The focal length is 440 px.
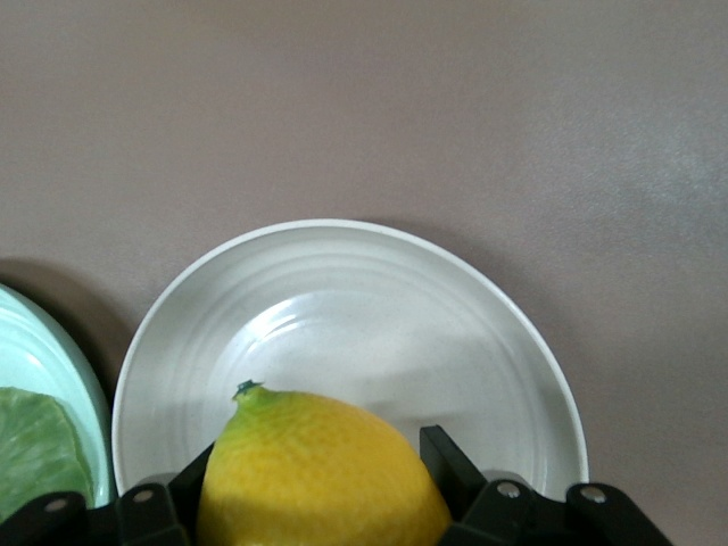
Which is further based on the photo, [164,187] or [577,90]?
[164,187]

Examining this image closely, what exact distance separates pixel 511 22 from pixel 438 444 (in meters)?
0.174

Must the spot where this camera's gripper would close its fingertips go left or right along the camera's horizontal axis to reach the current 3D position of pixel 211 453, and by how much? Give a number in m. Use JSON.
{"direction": "left", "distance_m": 0.035}

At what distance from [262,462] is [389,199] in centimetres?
12.8

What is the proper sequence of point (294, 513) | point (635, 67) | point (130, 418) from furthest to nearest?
point (130, 418), point (635, 67), point (294, 513)

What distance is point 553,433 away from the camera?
0.174 meters

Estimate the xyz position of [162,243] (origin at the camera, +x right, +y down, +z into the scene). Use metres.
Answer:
(-0.107, -0.016, 0.230)

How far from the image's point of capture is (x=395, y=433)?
133 millimetres

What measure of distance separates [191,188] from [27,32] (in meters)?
0.131

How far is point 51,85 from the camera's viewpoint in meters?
0.238

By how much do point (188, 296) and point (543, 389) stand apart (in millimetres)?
160

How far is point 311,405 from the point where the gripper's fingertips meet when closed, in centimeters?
3.7

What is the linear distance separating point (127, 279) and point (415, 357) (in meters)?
0.159

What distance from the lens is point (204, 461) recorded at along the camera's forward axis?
12.6 cm

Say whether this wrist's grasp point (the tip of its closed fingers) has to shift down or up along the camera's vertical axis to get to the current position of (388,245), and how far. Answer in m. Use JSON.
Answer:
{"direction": "up", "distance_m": 0.072}

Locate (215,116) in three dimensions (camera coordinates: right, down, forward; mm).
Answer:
(-76, -79, 219)

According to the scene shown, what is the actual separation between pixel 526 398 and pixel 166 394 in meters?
0.170

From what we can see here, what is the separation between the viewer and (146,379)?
0.215 meters

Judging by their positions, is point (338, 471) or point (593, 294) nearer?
point (338, 471)

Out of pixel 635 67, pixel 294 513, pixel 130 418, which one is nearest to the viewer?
pixel 294 513

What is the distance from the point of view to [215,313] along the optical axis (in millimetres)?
212

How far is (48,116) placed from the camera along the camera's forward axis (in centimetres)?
24.0

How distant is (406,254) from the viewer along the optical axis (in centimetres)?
18.7

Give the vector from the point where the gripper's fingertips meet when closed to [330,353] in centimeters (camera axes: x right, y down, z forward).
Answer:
(-0.6, -2.3, 4.5)

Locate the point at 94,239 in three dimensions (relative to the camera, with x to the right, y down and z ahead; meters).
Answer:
(-0.149, -0.019, 0.239)

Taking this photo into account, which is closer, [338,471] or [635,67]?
[338,471]

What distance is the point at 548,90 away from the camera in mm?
187
